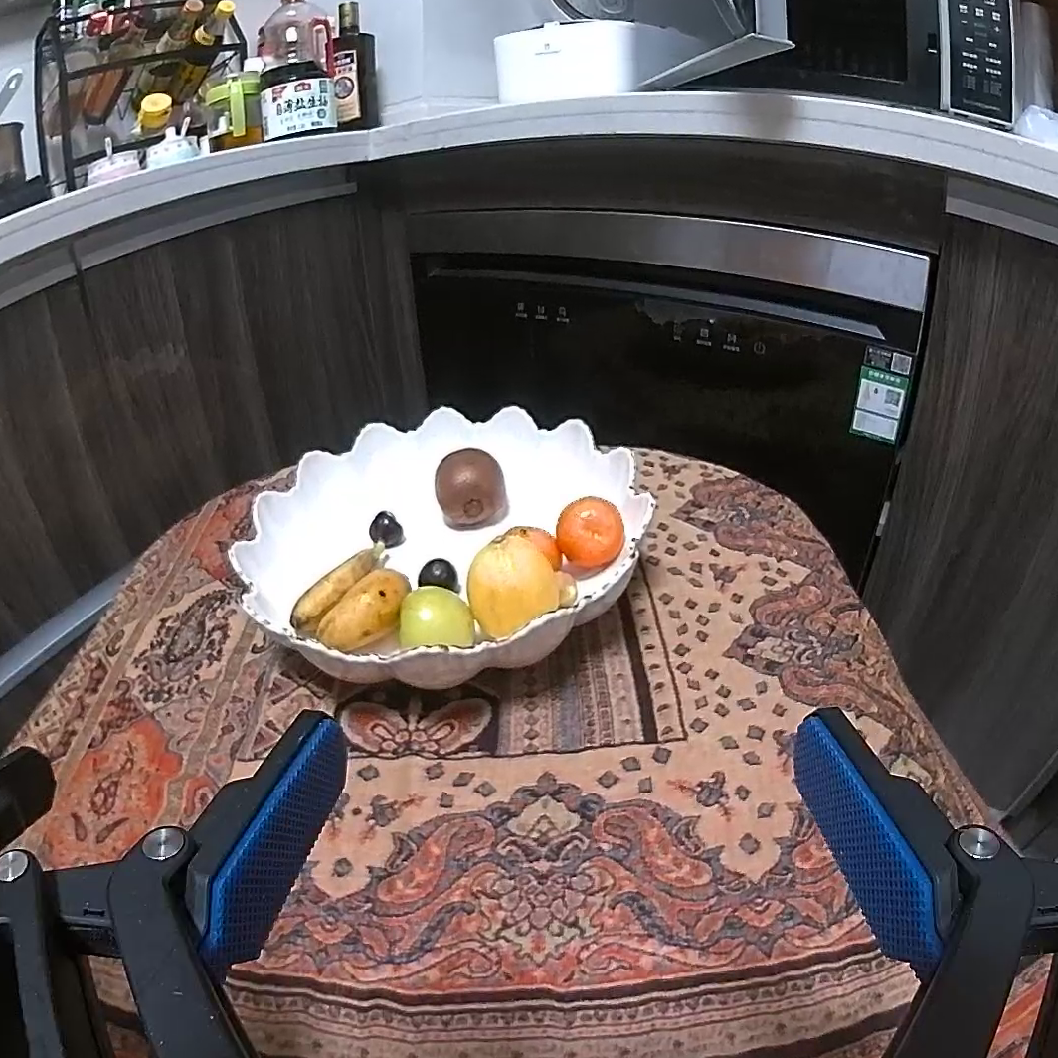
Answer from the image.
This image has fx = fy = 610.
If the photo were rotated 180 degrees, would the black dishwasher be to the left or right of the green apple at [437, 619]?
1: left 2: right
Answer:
1
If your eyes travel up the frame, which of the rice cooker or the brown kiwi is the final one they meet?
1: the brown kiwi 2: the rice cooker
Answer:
2
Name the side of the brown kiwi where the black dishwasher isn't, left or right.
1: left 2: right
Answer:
1
